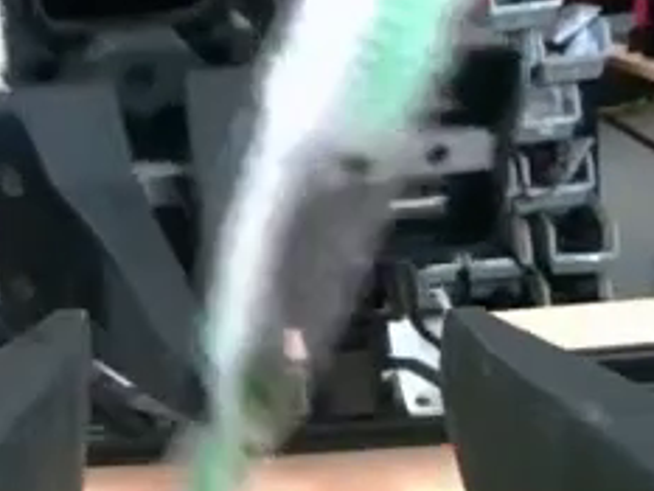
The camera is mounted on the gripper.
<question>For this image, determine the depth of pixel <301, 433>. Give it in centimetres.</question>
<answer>Depth: 58.1 cm.</answer>
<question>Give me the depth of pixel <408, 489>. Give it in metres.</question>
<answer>0.542 m.</answer>
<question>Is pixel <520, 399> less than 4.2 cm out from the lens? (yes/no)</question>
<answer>no</answer>
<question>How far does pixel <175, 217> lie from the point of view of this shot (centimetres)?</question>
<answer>20.3 cm or so.</answer>
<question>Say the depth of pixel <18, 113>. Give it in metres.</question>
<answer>0.178 m.</answer>
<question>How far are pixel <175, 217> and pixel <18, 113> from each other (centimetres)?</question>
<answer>Straight line: 4.4 cm.</answer>
